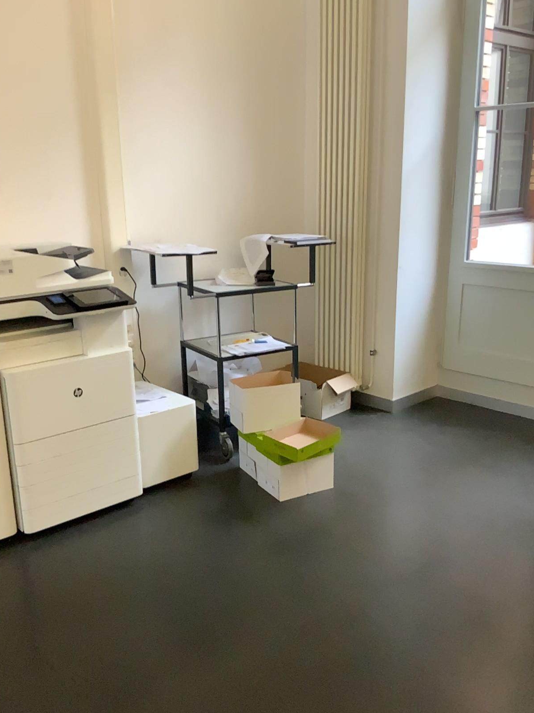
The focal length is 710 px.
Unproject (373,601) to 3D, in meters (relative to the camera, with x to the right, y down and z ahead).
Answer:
(0.38, 0.87, 2.50)

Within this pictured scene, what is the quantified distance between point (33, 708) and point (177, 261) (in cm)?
270

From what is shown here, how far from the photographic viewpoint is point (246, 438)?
3473mm

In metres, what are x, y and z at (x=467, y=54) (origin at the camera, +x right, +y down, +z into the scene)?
(1.17, -1.76, 4.22)

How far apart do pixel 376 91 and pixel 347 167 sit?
471 mm

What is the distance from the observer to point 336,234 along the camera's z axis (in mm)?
4590

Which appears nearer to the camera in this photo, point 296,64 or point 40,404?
point 40,404

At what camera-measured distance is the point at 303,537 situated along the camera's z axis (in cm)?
295

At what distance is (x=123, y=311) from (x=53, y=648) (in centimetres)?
139

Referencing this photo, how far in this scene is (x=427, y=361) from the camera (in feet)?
15.5

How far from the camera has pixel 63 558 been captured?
2797 mm

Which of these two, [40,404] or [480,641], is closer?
[480,641]

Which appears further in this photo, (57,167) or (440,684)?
(57,167)

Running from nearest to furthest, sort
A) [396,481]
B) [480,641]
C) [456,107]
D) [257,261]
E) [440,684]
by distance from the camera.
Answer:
[440,684] < [480,641] < [396,481] < [257,261] < [456,107]

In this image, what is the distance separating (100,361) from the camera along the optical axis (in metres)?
3.03

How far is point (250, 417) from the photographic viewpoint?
3.44 meters

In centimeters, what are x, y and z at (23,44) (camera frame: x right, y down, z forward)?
(-115, -147, 334)

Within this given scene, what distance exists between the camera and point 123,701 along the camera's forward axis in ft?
6.63

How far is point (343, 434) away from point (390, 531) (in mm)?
1137

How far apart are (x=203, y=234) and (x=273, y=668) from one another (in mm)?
2752

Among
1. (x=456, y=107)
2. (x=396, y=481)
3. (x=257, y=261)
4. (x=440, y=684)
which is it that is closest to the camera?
(x=440, y=684)

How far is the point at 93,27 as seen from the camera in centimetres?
350

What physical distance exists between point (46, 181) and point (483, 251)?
2.68 metres
